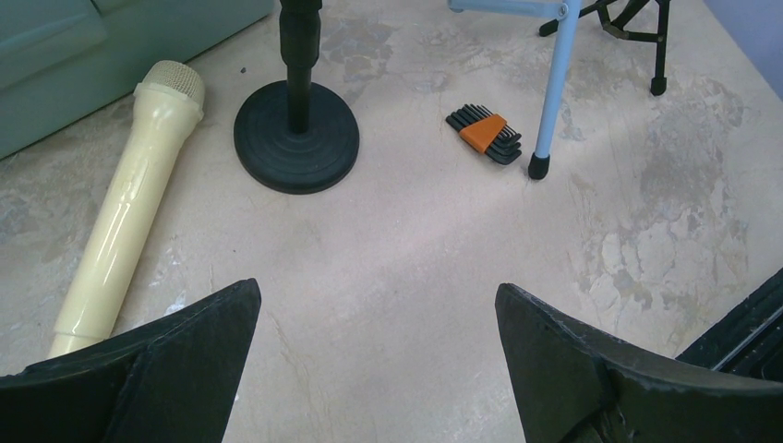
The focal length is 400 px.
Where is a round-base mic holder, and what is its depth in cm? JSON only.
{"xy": [300, 163], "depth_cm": 33.9}
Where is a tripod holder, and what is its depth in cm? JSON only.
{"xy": [612, 27], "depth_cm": 47.9}
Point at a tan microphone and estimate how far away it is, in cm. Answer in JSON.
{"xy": [170, 91], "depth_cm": 30.1}
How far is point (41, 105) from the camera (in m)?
0.279
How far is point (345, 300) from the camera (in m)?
0.329
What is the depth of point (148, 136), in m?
0.295
